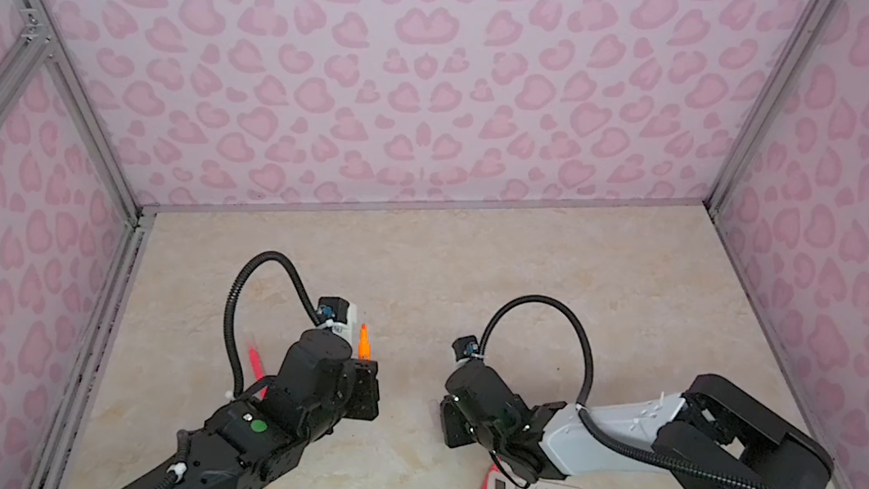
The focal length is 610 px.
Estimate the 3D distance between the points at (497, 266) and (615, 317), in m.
0.22
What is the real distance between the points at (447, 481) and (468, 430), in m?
0.11
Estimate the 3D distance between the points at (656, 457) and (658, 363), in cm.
53.8
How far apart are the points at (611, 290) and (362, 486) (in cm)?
56.3
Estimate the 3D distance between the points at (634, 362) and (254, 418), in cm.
67.1
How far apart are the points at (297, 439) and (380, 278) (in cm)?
53.8
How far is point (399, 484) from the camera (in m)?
0.88
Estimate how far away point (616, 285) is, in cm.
110.9
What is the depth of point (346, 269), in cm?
114.0
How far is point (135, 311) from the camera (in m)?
1.08
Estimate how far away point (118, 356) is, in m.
1.03
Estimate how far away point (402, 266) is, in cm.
114.9
